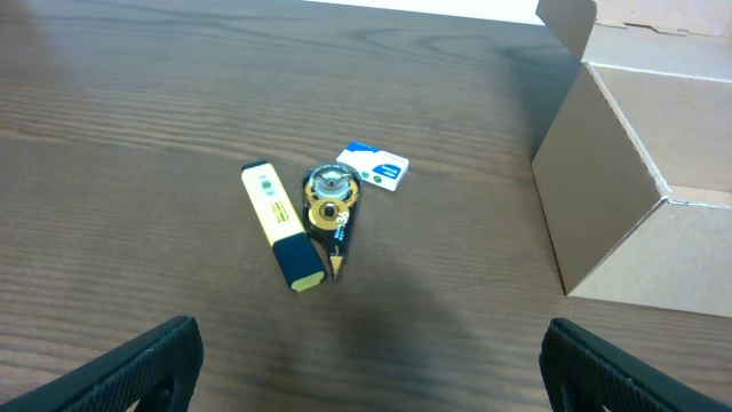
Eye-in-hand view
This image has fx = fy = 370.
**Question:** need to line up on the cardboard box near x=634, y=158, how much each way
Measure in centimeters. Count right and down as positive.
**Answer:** 14, -1

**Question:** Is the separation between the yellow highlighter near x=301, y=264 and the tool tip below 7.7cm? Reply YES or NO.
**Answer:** NO

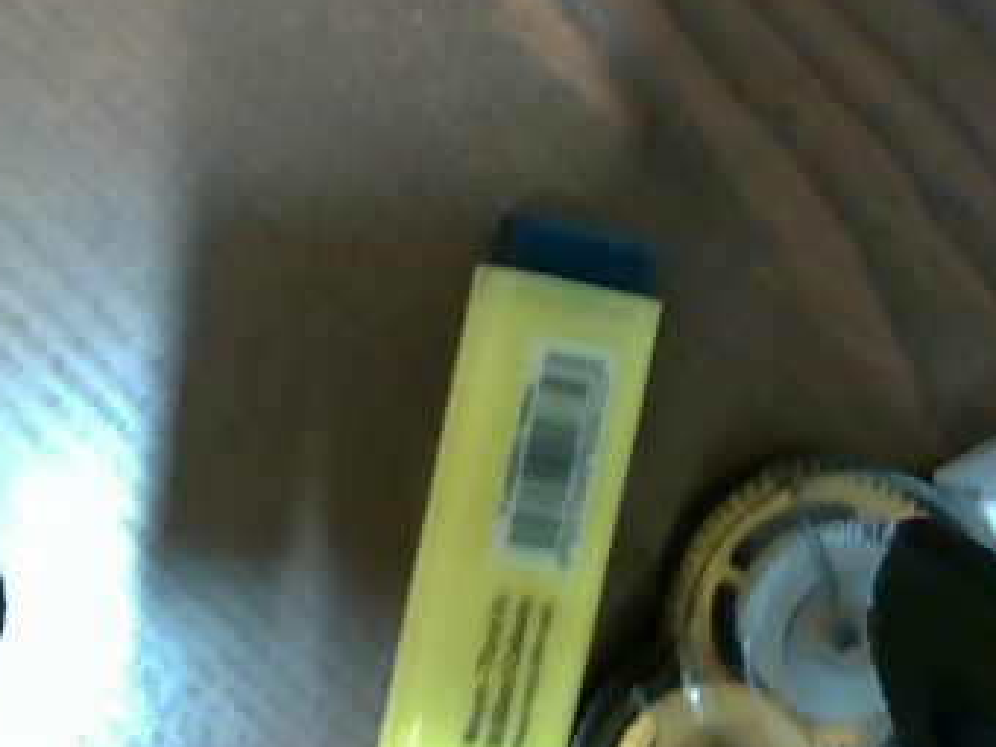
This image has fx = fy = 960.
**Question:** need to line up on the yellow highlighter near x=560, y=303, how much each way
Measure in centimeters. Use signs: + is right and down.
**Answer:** 2, -1

